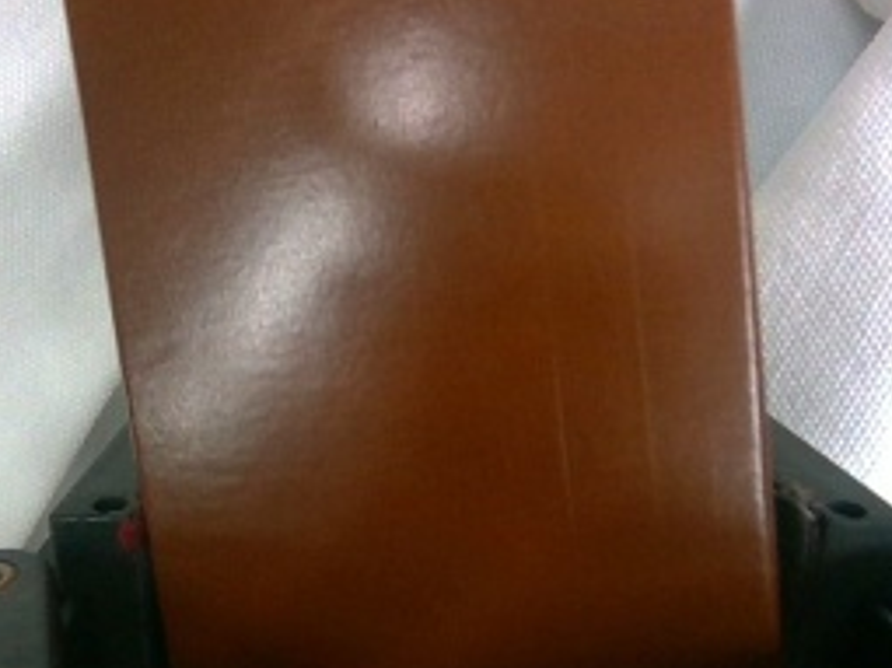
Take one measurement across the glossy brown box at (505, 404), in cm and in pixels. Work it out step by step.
Actual span: about 5.5 cm
Opposite edges: (134, 437), (758, 383)
Apparent span = sqrt((758 - 134)^2 + (437 - 383)^2) = 626 px
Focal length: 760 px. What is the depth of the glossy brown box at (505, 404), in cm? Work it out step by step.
Distance = focal length * actual span / apparent span = 760 * 5.5 / 626 = 6.7 cm
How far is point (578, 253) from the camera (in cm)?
6.5
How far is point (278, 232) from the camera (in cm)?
6.5
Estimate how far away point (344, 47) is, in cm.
6.3
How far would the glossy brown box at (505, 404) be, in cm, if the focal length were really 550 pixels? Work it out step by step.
Distance = focal length * actual span / apparent span = 550 * 5.5 / 626 = 4.8 cm
